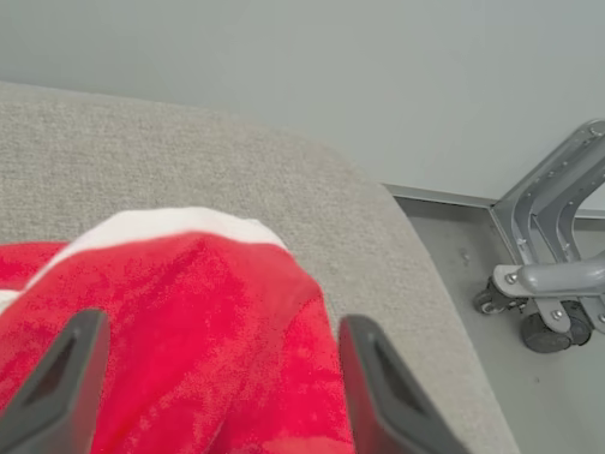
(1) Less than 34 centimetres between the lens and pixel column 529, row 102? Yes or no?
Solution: No.
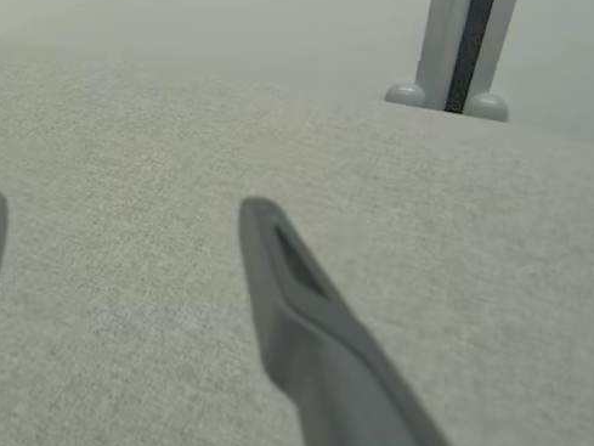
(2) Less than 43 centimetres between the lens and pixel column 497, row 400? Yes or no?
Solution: Yes.
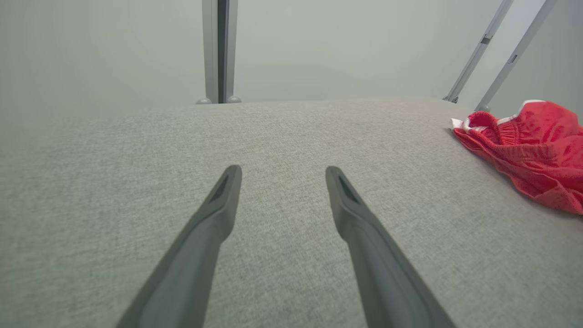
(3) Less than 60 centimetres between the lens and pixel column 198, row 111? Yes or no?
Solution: Yes.
